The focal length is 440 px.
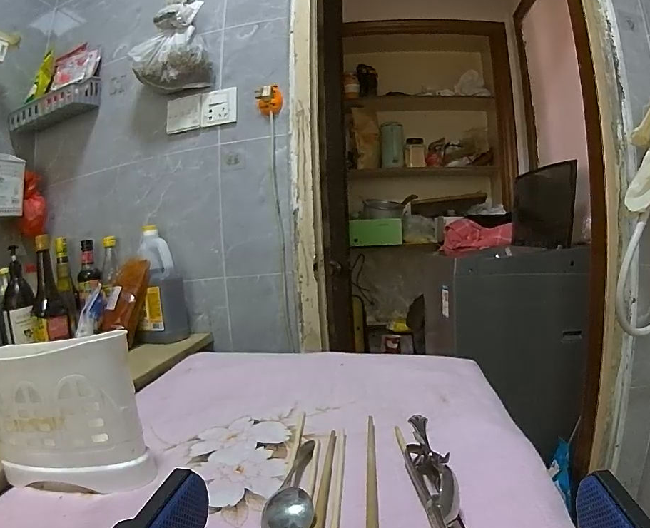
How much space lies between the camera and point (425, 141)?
2.17 m

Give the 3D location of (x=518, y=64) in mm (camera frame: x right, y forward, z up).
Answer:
(905, 1888, 1043)

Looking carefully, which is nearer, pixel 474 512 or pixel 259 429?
pixel 474 512

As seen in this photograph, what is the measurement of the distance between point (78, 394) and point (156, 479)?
0.10 metres

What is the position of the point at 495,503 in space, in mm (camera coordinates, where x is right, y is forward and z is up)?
(116, 254, -164)

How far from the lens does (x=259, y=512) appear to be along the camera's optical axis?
0.28m

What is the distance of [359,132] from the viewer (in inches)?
85.38

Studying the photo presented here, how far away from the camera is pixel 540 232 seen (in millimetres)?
1423

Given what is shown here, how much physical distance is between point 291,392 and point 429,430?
0.637 feet

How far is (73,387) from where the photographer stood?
0.31m

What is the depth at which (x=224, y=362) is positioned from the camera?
66.3cm

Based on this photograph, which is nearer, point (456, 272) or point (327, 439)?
point (327, 439)

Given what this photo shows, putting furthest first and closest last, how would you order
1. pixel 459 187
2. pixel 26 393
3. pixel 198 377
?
1. pixel 459 187
2. pixel 198 377
3. pixel 26 393

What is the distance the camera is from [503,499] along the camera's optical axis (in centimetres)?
25.7

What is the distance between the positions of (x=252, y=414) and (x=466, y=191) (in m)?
1.91

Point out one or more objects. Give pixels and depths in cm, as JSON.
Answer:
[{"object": "steel spoon", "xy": [290, 512], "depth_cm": 25.5}, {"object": "single chopstick", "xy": [372, 501], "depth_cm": 27.7}]

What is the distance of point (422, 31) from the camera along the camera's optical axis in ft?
6.67

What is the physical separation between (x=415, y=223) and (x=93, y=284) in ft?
5.07
